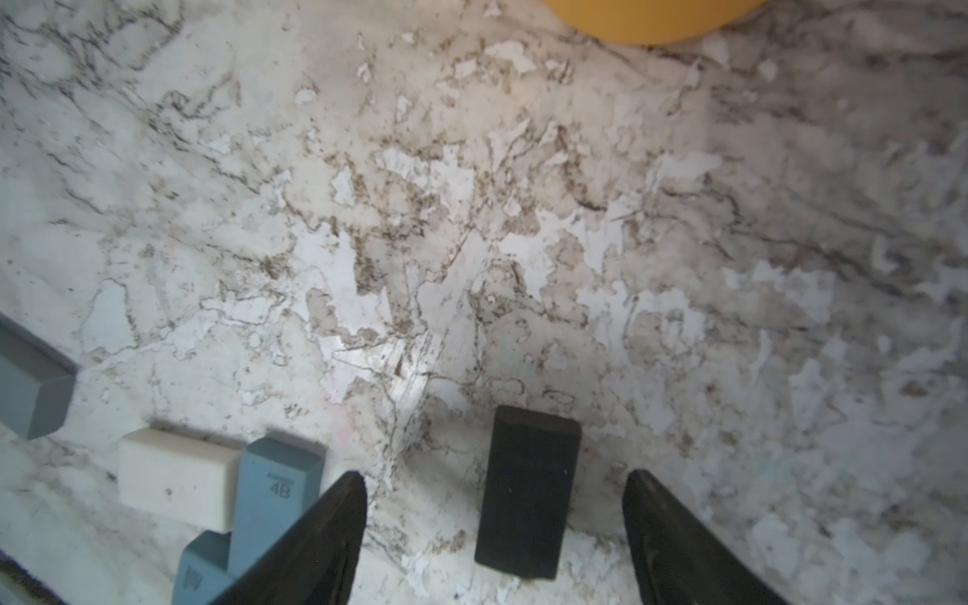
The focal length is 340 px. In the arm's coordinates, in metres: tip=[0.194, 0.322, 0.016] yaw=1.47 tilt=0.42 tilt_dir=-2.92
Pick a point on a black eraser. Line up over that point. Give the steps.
Black eraser: at (528, 484)
Where the gripper would land: (489, 486)
Error right in the image: about 0.011 m
Error up in the image: about 0.001 m
Image right, in the arm's axes = (cos(yaw), sin(yaw)) = (cos(1.47), sin(1.47)) = (0.101, 0.995)
Image up, in the arm's axes = (-sin(yaw), cos(yaw)) = (-0.995, 0.101)
Move = error right * image right + error up * image up = 0.011 * (0.101, 0.995) + 0.001 * (-0.995, 0.101) = (0.000, 0.011) m
New position = tip + move = (0.194, 0.322) + (0.000, 0.011) = (0.194, 0.333) m
Length of the move = sqrt(0.000^2 + 0.011^2) = 0.011 m
Lined up already (within 0.02 m)? 0.011 < 0.02, so yes
